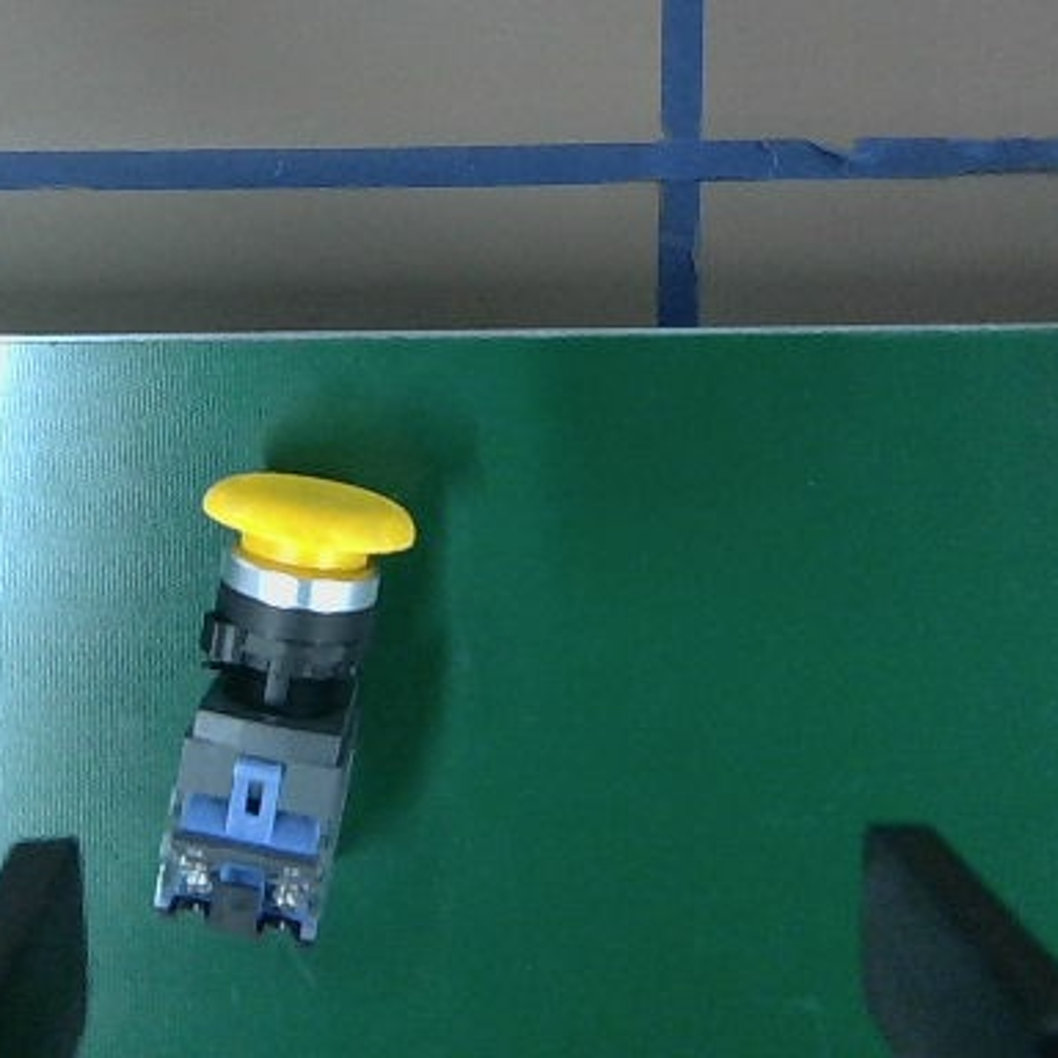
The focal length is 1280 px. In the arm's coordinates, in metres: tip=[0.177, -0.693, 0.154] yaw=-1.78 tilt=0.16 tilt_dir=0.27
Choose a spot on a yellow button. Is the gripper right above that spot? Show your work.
Yellow button: pixel (298, 522)
Going straight down, the gripper lands at: (467, 701)
Error right in the picture ~ -0.030 m
Error up in the picture ~ 0.037 m
Picture right, in the arm's axes = (cos(yaw), sin(yaw)) = (cos(-1.78), sin(-1.78)) = (-0.208, -0.978)
Picture up, in the arm's axes = (-sin(yaw), cos(yaw)) = (0.978, -0.208)
Move = error right * picture right + error up * picture up = -0.030 * (-0.208, -0.978) + 0.037 * (0.978, -0.208) = (0.042, 0.022) m
Goal = tip + move = (0.177, -0.693) + (0.042, 0.022) = (0.219, -0.671) m
Length of the move = sqrt(0.042**2 + 0.022**2) = 0.047 m
Lined up (within 0.02 m)? 0.047 >= 0.02, so no
